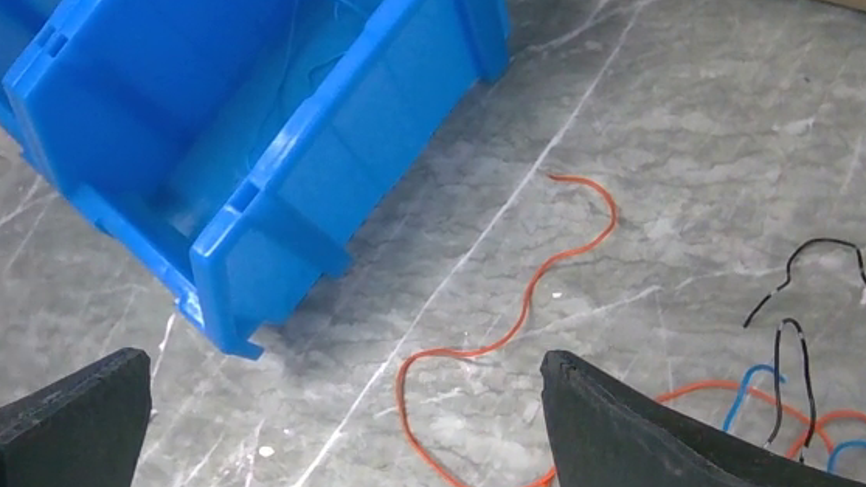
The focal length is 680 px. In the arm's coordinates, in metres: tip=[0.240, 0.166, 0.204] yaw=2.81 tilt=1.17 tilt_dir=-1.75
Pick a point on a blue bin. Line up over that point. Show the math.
Blue bin: at (247, 67)
Spot straight below the gripper: (494, 421)
Error right in the image ≈ -0.137 m
Error up in the image ≈ 0.213 m
Image right, in the arm's axes = (cos(yaw), sin(yaw)) = (cos(2.81), sin(2.81)) = (-0.946, 0.326)
Image up, in the arm's axes = (-sin(yaw), cos(yaw)) = (-0.326, -0.946)
Move = error right × image right + error up × image up = -0.137 × (-0.946, 0.326) + 0.213 × (-0.326, -0.946) = (0.060, -0.246) m
Target = tip + move = (0.240, 0.166) + (0.060, -0.246) = (0.300, -0.080) m
Distance to move = √(0.060² + (-0.246)²) = 0.253 m
Lined up before the move (within 0.02 m)? 0.253 ≥ 0.02, so no
